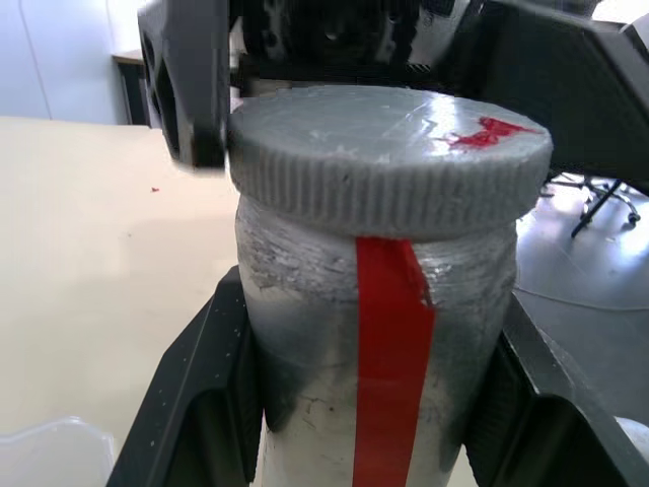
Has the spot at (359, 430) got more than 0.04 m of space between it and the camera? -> yes
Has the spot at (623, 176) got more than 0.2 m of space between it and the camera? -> no
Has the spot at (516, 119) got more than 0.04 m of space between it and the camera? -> yes
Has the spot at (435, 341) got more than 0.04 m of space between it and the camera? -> yes
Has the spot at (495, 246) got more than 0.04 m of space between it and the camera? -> yes
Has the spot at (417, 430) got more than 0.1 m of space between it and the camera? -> no
